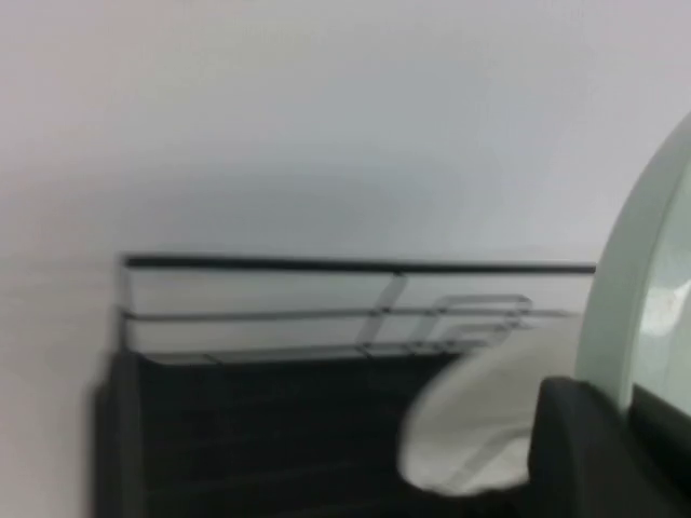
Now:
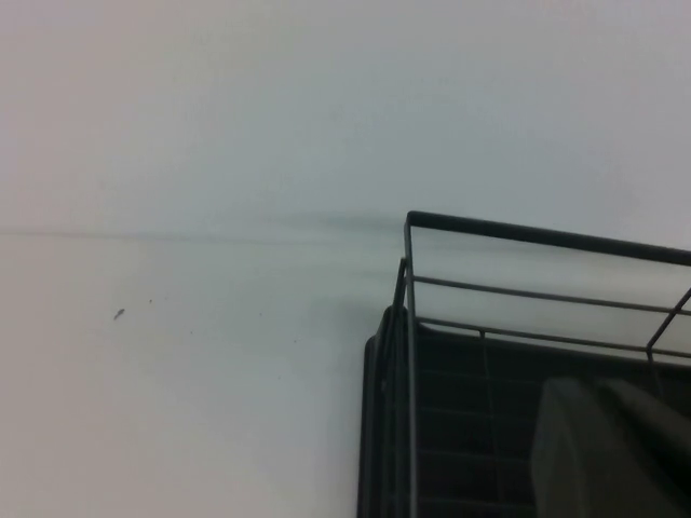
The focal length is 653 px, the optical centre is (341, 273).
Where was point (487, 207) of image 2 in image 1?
[208, 235]
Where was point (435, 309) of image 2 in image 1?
[165, 343]
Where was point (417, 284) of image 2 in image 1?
[140, 324]
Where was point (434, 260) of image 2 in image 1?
[160, 293]
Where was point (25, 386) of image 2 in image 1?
out of view
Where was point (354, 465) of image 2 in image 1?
out of view
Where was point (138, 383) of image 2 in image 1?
out of view
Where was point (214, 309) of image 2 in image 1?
out of view
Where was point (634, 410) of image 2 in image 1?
on the gripper
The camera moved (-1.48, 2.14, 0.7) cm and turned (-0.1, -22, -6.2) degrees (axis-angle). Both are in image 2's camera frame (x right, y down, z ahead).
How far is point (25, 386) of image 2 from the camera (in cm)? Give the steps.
Same point in image 1: out of view, so can't triangulate
Depth by eye ≈ 42.7 cm
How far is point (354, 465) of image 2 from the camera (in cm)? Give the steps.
Same point in image 1: out of view, so can't triangulate
Depth by eye ≈ 42.2 cm
